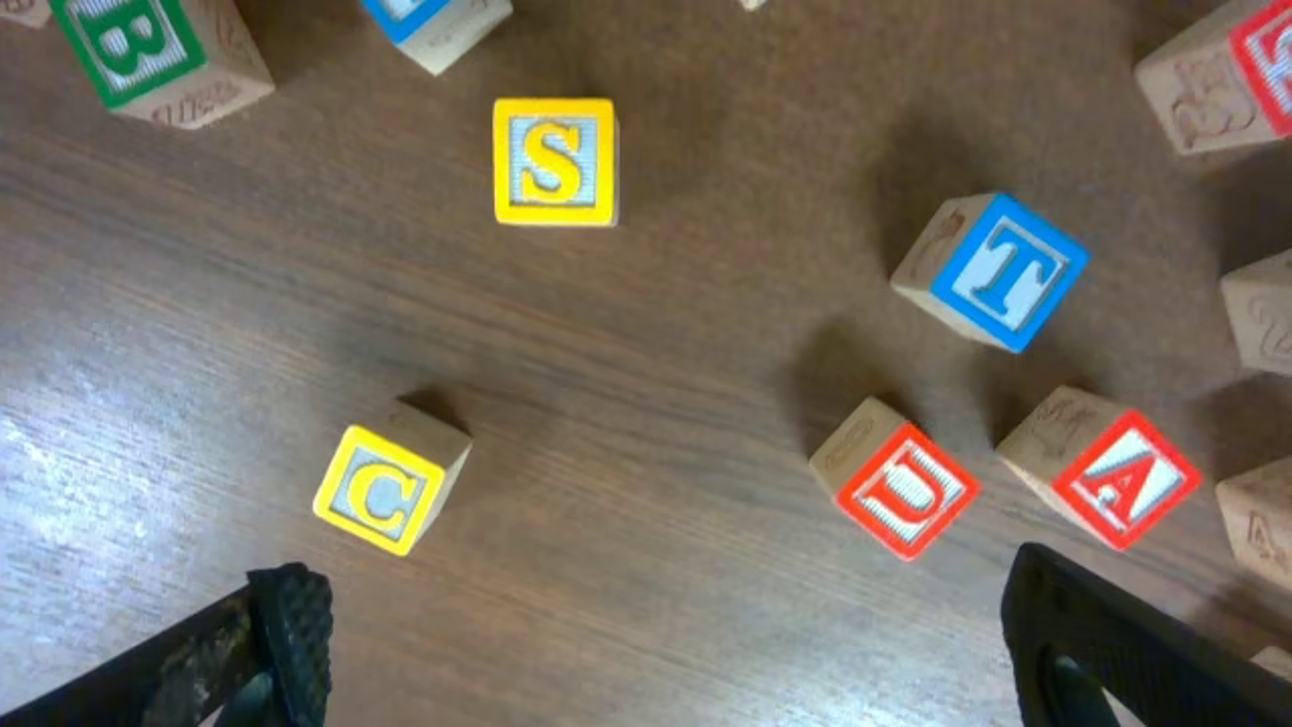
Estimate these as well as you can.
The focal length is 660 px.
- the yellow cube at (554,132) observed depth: 16.2 cm
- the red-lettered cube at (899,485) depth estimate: 17.8 cm
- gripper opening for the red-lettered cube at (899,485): 3.9 cm
